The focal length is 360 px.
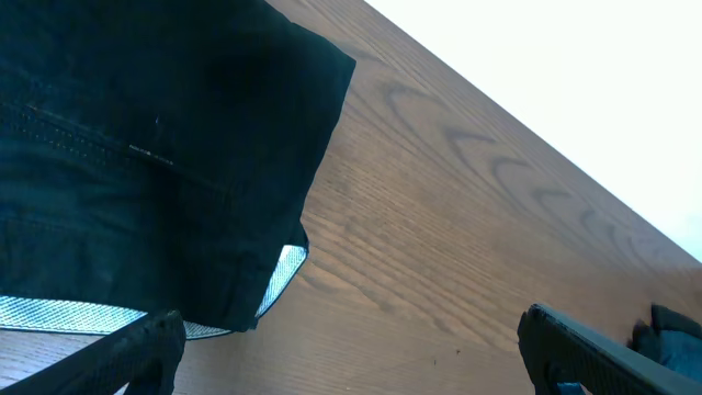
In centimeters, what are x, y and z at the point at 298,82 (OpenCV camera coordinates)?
(-4.5, -9.4, 29.1)

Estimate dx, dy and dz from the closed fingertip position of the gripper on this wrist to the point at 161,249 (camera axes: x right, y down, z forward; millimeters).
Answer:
(-126, 0, 140)

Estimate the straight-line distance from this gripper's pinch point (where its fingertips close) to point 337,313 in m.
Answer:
0.282

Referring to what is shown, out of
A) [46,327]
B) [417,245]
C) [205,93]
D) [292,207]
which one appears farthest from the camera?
[417,245]

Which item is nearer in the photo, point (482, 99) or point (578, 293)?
point (482, 99)

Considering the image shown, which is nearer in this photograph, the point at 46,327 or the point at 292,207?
the point at 46,327

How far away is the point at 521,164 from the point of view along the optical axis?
0.562 meters

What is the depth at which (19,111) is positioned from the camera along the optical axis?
19.9cm

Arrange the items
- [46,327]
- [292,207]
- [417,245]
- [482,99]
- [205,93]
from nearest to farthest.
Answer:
[46,327] < [205,93] < [292,207] < [417,245] < [482,99]

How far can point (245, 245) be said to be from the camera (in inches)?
10.28

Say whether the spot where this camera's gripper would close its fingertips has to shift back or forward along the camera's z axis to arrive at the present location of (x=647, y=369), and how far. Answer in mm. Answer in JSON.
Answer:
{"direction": "back", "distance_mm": 35}

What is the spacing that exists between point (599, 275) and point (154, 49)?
73.4 centimetres

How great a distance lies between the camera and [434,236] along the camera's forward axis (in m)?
0.447

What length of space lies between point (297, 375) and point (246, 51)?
0.943 ft

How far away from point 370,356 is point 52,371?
1.147 feet

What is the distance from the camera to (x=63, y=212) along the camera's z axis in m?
0.206

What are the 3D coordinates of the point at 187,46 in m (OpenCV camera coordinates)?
(-0.117, -0.106, 0.247)

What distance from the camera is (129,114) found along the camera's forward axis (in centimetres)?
22.7

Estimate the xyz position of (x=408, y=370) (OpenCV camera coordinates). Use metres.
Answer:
(0.061, 0.192, 0.396)

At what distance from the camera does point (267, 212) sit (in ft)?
0.884

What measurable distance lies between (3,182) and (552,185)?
661 mm

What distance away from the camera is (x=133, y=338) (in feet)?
0.242

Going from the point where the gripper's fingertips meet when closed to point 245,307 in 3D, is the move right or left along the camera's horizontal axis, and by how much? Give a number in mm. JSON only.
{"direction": "left", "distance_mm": 79}

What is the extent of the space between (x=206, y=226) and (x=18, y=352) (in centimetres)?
15.1

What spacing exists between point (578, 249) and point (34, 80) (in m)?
0.717

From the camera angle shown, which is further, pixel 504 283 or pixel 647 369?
pixel 504 283

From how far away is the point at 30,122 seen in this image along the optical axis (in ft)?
0.661
